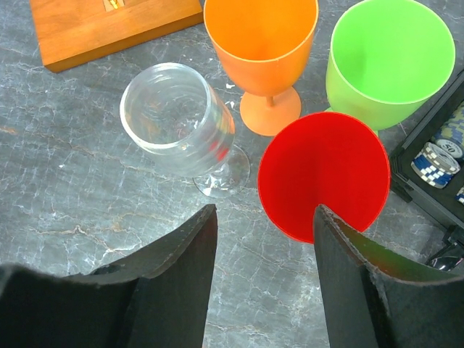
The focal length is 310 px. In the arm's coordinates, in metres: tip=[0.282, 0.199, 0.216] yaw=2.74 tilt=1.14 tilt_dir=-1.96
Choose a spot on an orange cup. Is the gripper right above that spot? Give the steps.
Orange cup: at (259, 29)
Spot straight below the gripper: (268, 220)
Error right in the image ≈ -0.009 m
Error up in the image ≈ 0.178 m
Image right, in the arm's axes = (cos(yaw), sin(yaw)) = (cos(2.74), sin(2.74)) = (-0.920, 0.391)
Image up, in the arm's axes = (-sin(yaw), cos(yaw)) = (-0.391, -0.920)
Move = error right × image right + error up × image up = -0.009 × (-0.920, 0.391) + 0.178 × (-0.391, -0.920) = (-0.061, -0.167) m
Target = tip + move = (0.282, 0.199) + (-0.061, -0.167) = (0.221, 0.032) m
Distance to move = √((-0.061)² + (-0.167)²) = 0.178 m
Lined up (within 0.02 m)? 0.178 ≥ 0.02, so no
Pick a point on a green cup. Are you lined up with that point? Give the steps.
Green cup: at (392, 47)
Spot straight below the gripper: (268, 220)
Error right in the image ≈ 0.101 m
Error up in the image ≈ 0.143 m
Image right, in the arm's axes = (cos(yaw), sin(yaw)) = (cos(2.74), sin(2.74)) = (-0.920, 0.391)
Image up, in the arm's axes = (-sin(yaw), cos(yaw)) = (-0.391, -0.920)
Move = error right × image right + error up × image up = 0.101 × (-0.920, 0.391) + 0.143 × (-0.391, -0.920) = (-0.149, -0.092) m
Target = tip + move = (0.282, 0.199) + (-0.149, -0.092) = (0.133, 0.107) m
Distance to move = √((-0.149)² + (-0.092)²) = 0.175 m
Lined up (within 0.02 m)? 0.175 ≥ 0.02, so no
